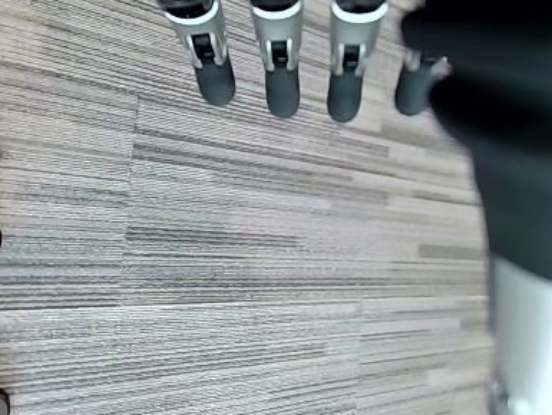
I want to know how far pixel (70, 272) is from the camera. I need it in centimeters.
60.4 centimeters

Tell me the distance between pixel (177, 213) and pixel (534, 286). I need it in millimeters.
611 millimeters

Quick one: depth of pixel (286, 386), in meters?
0.772 meters

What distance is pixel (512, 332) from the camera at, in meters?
0.087 meters

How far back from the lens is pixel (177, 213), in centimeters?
66.1 centimeters

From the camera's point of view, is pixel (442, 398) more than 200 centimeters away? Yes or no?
no

